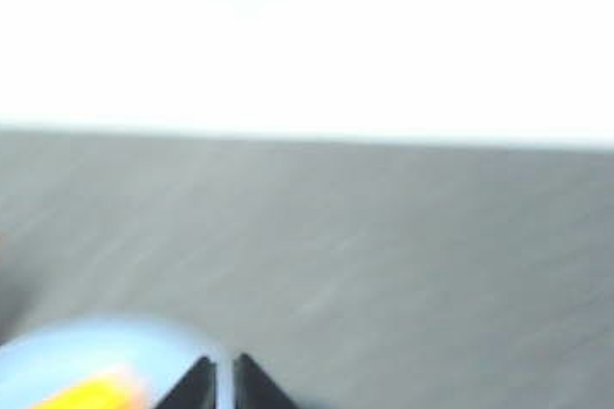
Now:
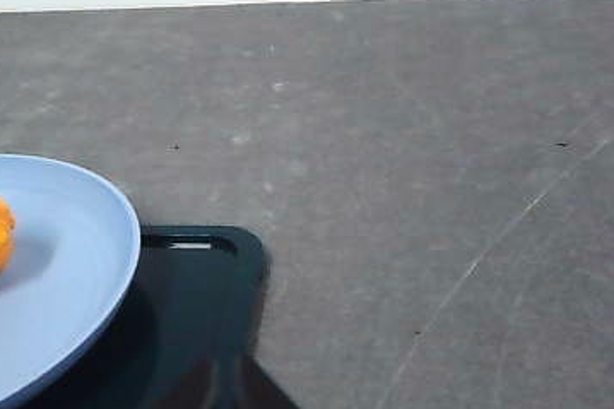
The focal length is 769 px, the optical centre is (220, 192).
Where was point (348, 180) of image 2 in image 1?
[413, 358]
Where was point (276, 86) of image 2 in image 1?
[354, 241]
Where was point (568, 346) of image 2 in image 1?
out of view
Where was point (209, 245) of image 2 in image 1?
out of view
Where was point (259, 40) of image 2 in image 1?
[339, 182]
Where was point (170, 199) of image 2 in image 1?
[265, 363]
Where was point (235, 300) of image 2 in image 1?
out of view
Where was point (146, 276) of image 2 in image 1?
out of view
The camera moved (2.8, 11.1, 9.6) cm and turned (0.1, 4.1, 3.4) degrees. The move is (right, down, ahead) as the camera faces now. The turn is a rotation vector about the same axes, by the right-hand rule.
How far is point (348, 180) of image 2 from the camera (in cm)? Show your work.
In image 1: (413, 358)
Lens distortion: small
Without the rotation = (413, 358) rotated by (-0.1, -4.1, -3.4) degrees = (365, 347)
Parallax in y = 347 − 180 = 167 px
Pixels from centre = 347 − 192 = 155 px
Depth = (focal length × move down − pixels from centre × move ahead) / parallax = (769 × 11.1 − 155 × 9.6) / 167 = (8535.9 − 1488) / 167 = 7047.9 / 167 = 42.2 cm
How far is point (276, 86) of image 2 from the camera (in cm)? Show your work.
In image 1: (354, 241)
Lens distortion: small
Without the rotation = (354, 241) rotated by (-0.1, -4.1, -3.4) degrees = (301, 236)
Parallax in y = 236 − 86 = 150 px
Pixels from centre = 236 − 192 = 44 px
Depth = (focal length × move down − pixels from centre × move ahead) / parallax = (769 × 11.1 − 44 × 9.6) / 150 = (8535.9 − 422.4) / 150 = 8113.5 / 150 = 54.1 cm
